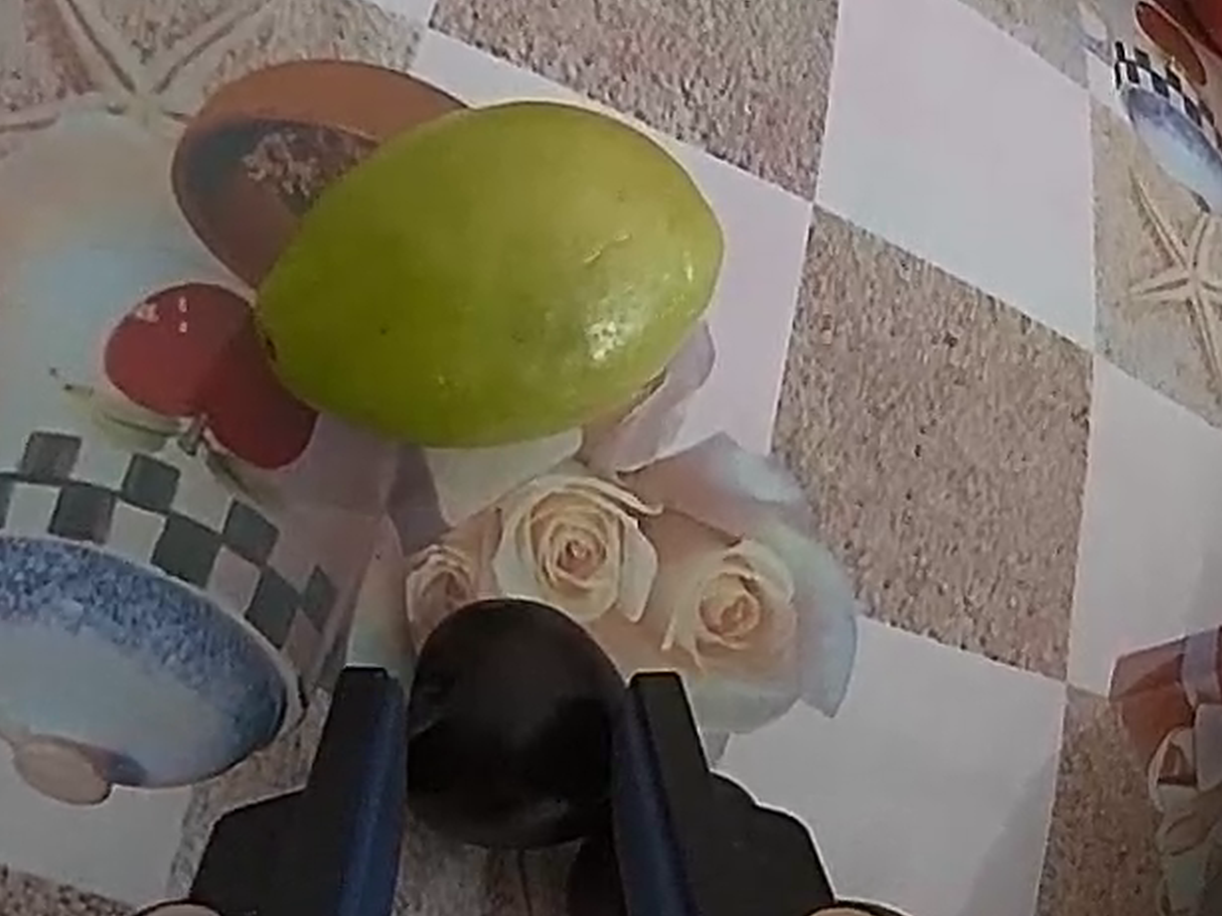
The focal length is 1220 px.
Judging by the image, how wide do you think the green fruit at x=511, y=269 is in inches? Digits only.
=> 1.5
